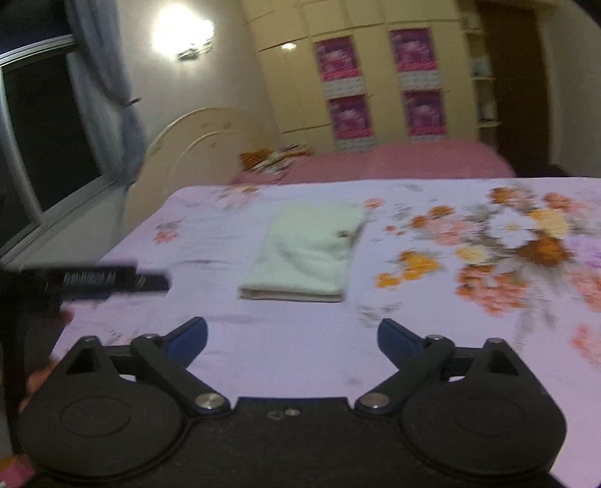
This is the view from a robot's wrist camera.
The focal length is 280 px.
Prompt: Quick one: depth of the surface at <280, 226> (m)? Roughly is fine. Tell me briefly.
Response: That's 0.66 metres.

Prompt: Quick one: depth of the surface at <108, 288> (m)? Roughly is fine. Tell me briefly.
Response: That's 0.19 metres.

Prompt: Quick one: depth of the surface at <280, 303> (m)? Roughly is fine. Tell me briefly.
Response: That's 0.44 metres.

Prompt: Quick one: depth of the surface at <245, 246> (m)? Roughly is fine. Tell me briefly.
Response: That's 0.62 metres.

